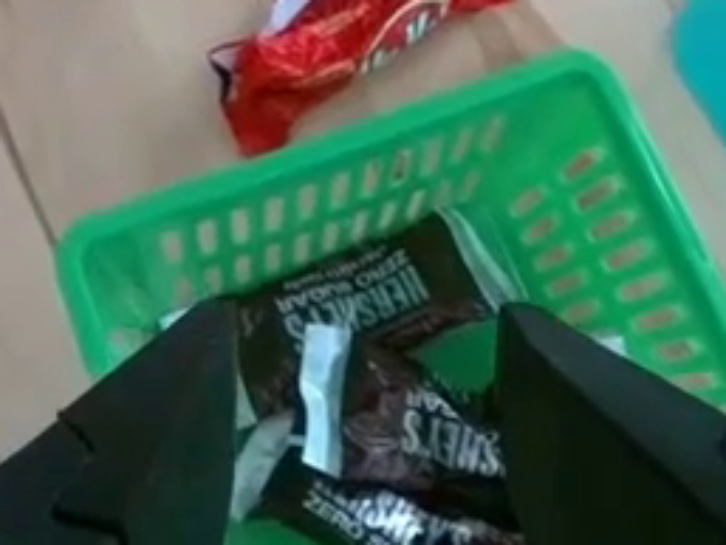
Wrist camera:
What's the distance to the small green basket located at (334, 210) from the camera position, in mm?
192 mm

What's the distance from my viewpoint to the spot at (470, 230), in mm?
221 mm

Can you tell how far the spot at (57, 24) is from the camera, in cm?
22.4 cm

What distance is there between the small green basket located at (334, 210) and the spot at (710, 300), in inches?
2.9 in

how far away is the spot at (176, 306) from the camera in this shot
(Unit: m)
0.205 m

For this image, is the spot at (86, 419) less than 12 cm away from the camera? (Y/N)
Y

